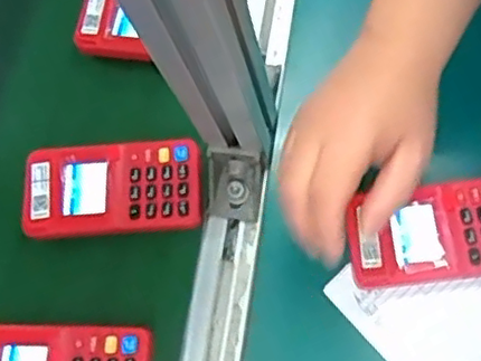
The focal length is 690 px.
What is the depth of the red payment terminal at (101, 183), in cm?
49.1
